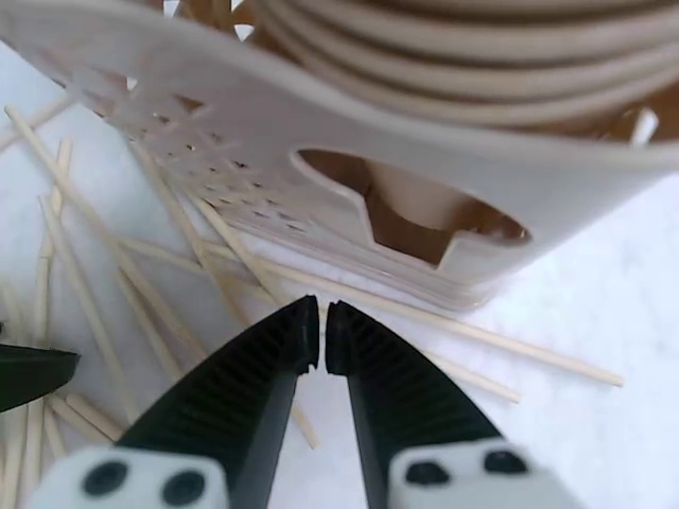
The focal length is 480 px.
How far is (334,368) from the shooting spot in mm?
133

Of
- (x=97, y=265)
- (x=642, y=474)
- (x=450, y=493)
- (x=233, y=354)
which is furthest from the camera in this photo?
(x=97, y=265)

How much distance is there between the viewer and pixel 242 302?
22.6 centimetres

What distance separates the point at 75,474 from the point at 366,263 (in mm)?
141

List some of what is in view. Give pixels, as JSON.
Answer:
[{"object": "cups", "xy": [477, 37]}]

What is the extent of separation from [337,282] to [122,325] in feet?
0.35

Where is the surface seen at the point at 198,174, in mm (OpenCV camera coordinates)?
(-49, -26, 155)

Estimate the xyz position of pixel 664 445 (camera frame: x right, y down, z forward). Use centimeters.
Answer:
(12.6, 7.7, 19.1)

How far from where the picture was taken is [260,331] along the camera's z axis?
0.395ft

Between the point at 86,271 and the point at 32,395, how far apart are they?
0.230ft

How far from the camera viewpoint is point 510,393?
0.20 metres

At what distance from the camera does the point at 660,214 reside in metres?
0.21

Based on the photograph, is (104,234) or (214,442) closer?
(214,442)

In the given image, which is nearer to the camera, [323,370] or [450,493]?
[450,493]

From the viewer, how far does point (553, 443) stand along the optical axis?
19.6 centimetres

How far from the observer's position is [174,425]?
0.287ft

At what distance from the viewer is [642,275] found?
0.21m

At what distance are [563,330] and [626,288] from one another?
0.03 meters
